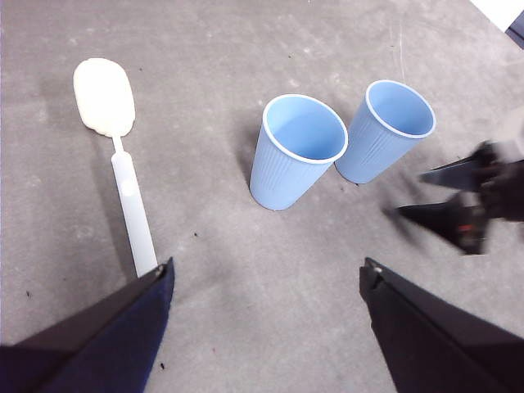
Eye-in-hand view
Best lateral move for the gripper to line up with the brush handle at (139, 233): left.
With respect to the brush handle at (139, 233), the blue ribbed cup at (303, 137) is positioned to the right in the frame.
the on-screen vertical direction for getting the blue ribbed cup at (303, 137) to the brush handle at (139, 233) is down
